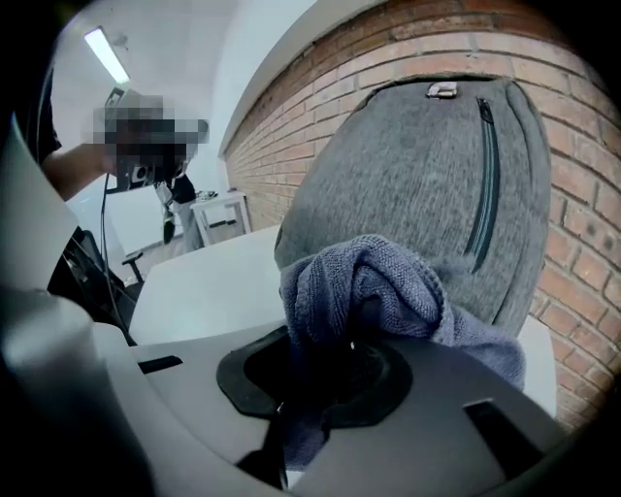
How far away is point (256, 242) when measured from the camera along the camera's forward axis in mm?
401

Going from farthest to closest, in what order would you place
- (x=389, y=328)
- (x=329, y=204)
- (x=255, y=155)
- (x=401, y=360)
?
(x=255, y=155)
(x=329, y=204)
(x=389, y=328)
(x=401, y=360)

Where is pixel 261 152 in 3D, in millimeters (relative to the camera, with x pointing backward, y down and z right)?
(-850, -629, -374)

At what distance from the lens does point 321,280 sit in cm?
8.0

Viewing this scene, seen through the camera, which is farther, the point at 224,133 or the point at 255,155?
the point at 224,133

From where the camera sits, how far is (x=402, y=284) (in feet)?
0.217

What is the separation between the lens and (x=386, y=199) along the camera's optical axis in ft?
0.279

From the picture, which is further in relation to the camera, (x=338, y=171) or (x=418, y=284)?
(x=338, y=171)

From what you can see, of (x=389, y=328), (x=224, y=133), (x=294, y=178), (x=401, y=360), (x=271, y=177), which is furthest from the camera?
(x=224, y=133)

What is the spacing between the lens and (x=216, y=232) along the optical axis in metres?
2.517

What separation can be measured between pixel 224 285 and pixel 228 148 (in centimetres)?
241.9

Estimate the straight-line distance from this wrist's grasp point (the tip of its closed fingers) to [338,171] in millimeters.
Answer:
129

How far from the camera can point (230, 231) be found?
2498 millimetres

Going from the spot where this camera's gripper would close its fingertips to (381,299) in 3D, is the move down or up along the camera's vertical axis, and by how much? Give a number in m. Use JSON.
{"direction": "up", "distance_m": 0.025}

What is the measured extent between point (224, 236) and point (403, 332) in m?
2.836

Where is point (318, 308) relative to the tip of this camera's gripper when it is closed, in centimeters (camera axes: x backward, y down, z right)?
(2.9, -1.9, 0.8)

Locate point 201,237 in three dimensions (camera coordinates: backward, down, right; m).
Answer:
(-1.521, -0.116, -1.418)

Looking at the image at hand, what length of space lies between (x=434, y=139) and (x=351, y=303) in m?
0.124

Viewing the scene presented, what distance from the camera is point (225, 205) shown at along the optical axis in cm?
141.8

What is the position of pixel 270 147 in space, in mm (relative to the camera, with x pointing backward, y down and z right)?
(-730, -575, -272)

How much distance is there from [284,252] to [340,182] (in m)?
0.108

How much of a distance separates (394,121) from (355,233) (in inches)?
5.07

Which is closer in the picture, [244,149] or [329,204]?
[329,204]

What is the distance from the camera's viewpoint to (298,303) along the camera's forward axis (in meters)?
0.079

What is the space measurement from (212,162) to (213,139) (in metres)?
0.456

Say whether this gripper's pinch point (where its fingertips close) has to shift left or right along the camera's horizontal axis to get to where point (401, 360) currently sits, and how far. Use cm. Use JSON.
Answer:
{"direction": "right", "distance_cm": 4.1}

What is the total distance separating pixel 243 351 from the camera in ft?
0.183
